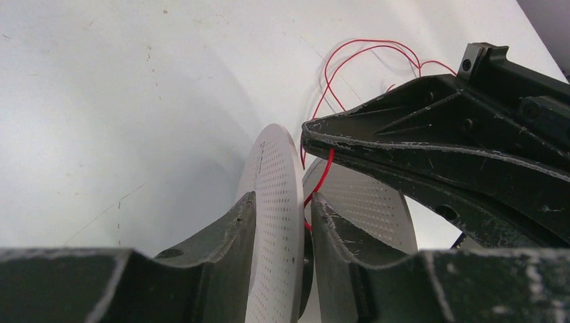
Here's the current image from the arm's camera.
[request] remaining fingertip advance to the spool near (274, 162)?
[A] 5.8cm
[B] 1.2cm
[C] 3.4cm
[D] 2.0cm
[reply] C
